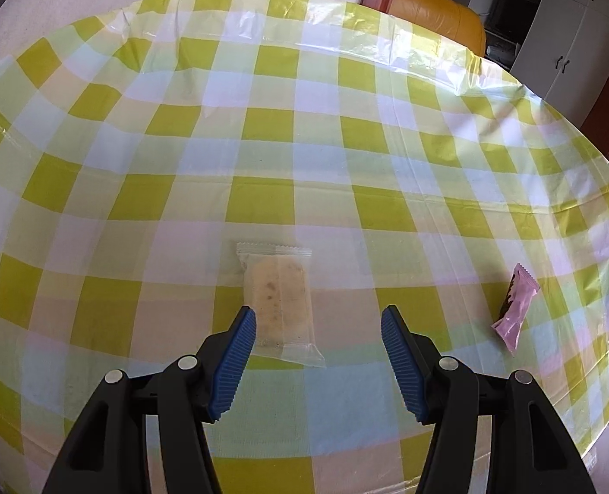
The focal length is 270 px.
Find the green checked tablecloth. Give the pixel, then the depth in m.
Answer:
(318, 132), 0.282 m

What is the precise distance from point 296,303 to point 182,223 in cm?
11.5

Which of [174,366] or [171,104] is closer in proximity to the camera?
[174,366]

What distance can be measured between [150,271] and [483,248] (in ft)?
1.007

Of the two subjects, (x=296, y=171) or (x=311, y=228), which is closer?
(x=311, y=228)

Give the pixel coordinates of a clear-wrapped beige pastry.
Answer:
[278, 300]

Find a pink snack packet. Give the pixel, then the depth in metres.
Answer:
(515,307), 0.170 metres

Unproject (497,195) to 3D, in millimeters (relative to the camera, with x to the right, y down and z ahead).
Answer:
(256, -69, 282)

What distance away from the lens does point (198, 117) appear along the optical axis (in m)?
0.264

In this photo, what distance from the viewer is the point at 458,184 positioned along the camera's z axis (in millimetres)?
284

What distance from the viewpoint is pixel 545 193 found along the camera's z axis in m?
0.283

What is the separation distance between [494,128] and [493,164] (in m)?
0.079

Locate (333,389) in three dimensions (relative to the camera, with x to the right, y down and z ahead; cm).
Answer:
(1.7, 8.7, 14.4)

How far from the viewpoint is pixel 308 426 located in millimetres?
129

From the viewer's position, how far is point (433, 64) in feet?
1.055

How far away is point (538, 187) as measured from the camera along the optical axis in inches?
11.32

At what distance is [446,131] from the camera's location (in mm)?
319

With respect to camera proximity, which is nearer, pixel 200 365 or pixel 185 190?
pixel 200 365

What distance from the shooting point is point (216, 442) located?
11.5 cm

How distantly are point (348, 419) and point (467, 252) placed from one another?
7.50 inches
